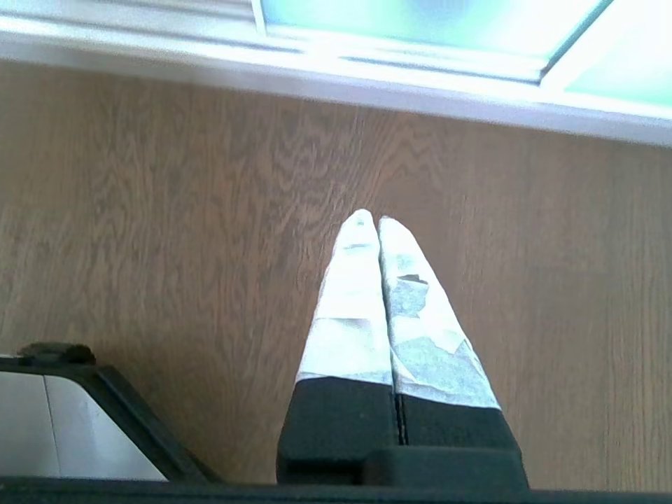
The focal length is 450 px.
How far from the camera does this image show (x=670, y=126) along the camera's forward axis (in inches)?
25.63

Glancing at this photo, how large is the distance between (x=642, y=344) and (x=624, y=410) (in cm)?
10.2

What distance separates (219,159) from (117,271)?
0.727 feet

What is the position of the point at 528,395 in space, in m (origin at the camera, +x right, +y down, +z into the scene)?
(0.282, 0.211, 0.658)

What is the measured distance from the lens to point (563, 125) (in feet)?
2.268

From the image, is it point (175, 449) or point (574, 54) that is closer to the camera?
point (175, 449)

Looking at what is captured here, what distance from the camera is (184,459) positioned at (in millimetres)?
423

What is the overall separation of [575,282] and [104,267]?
2.297 feet

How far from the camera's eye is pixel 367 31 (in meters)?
0.604

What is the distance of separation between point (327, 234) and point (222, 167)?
7.40 inches

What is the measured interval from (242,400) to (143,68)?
510 millimetres

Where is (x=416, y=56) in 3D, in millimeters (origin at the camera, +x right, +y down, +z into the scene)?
(113, -273, 629)

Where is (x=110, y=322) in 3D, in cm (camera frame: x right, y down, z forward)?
(-32.2, 10.1, 64.1)

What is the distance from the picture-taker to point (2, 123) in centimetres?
67.3

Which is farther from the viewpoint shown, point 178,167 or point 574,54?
point 178,167

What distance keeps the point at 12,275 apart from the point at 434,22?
681 mm

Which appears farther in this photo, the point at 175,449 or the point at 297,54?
the point at 297,54

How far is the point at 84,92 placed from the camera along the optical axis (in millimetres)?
685

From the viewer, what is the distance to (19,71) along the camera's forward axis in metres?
0.685

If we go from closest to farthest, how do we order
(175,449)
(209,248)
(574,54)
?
(175,449)
(574,54)
(209,248)

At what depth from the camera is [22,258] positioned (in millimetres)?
647

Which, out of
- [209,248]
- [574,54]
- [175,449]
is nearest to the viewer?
[175,449]

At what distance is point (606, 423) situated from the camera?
0.662 metres
